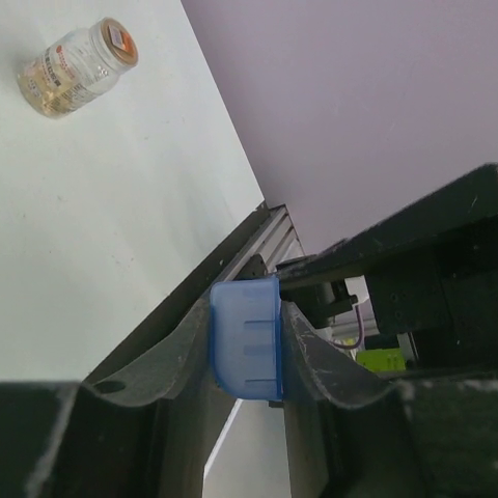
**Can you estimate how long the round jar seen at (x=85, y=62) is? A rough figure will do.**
10 centimeters

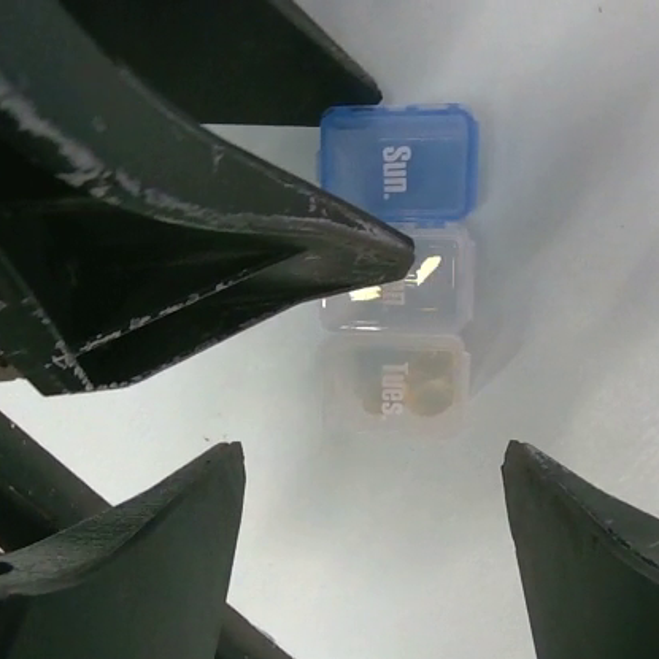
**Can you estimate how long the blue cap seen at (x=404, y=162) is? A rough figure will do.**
4 centimeters

